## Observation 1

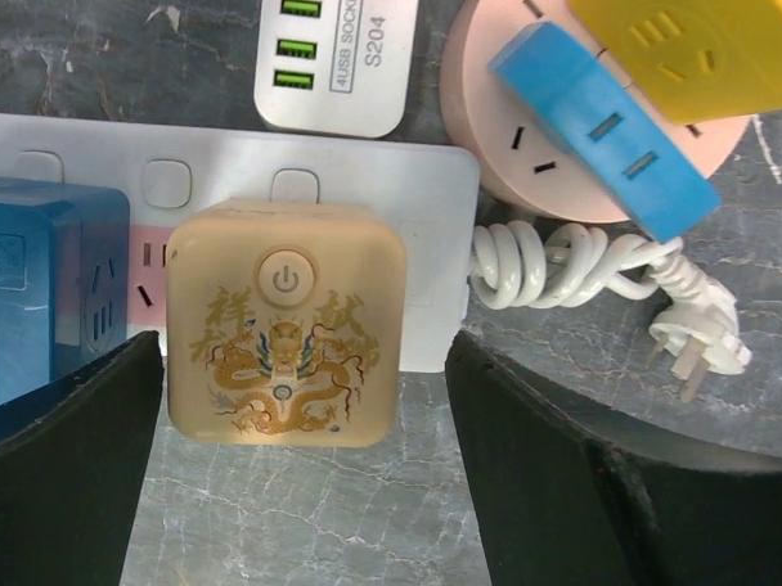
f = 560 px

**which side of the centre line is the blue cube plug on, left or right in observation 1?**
right

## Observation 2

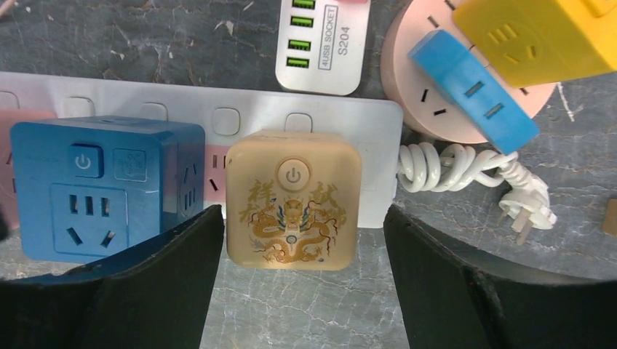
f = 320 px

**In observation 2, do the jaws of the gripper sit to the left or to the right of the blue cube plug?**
left

